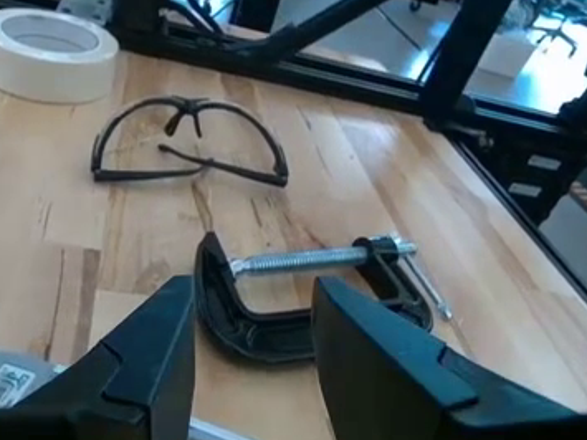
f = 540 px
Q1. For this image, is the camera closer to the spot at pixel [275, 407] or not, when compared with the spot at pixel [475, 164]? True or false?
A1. true

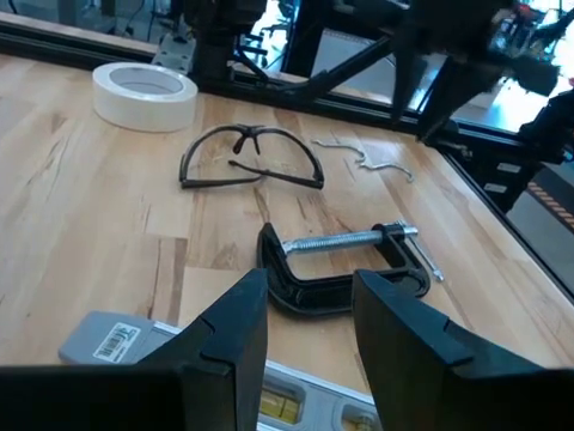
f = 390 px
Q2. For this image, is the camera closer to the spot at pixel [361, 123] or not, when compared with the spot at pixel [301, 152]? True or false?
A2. false

